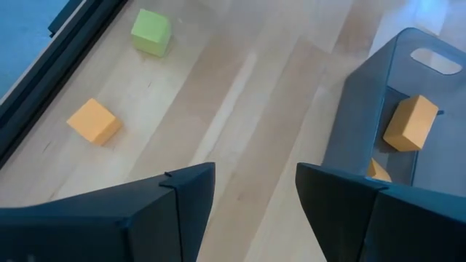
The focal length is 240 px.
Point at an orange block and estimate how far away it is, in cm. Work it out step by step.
Position in the image: (92, 121)
Endpoints: (80, 108), (109, 137)
Size in the image = √((109 − 80)² + (137 − 108)²) = 41 px
Real size ≈ 3.7 cm
Distance from the camera = focal length × real size / size in the image = 240 × 3.7 / 41 = 21.7 cm
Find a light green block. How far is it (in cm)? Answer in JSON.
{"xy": [151, 31], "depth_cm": 23.9}
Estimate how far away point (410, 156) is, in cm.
30.1
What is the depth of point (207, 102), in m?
0.27
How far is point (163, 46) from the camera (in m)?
0.26
